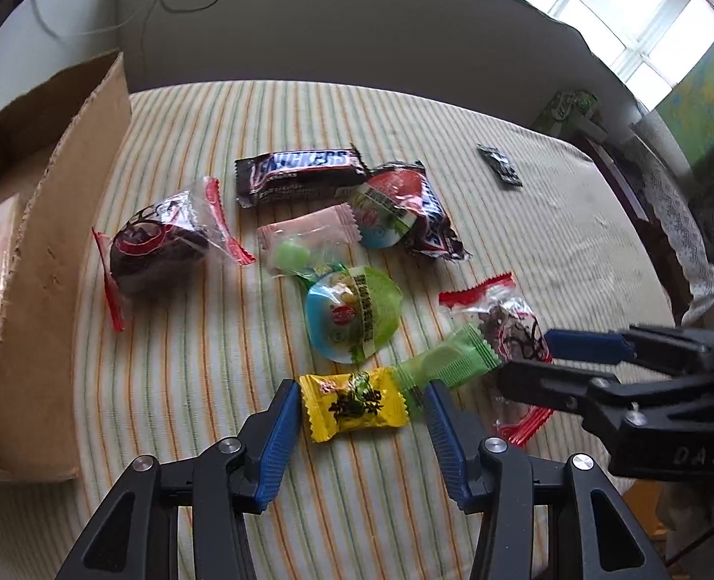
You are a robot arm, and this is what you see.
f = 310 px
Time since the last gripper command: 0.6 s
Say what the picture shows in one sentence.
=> A robot gripper is positioned over wrapped candies spread out on a striped cloth, next to a cardboard box.
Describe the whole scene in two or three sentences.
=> Several small wrapped candies lie scattered on a striped cloth surface, with the side of a cardboard box at the left edge. Two dark gripper fingers with blue pads reach in from the bottom, on either side of a yellow wrapped candy. Another dark mechanical part is visible on the right, and a bright window is in the upper right corner.
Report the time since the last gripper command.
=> 0.6 s
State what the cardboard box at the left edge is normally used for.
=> A cardboard box is normally used for holding, storing or carrying things.
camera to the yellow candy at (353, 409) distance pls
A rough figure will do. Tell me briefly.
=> Close to 0.12 metres.
